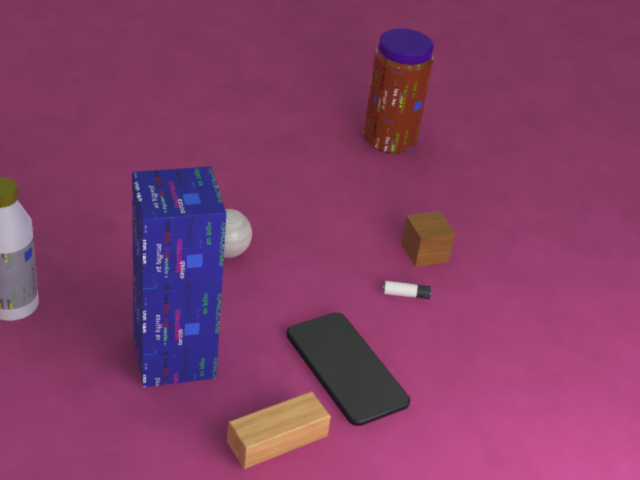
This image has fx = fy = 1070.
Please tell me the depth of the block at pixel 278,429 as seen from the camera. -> about 37.7 inches
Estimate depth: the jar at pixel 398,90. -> about 51.3 inches
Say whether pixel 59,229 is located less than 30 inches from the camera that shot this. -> nope
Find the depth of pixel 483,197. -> about 51.8 inches
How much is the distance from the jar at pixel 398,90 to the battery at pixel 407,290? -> about 11.1 inches
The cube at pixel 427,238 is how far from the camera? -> about 46.3 inches
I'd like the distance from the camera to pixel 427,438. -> about 39.6 inches
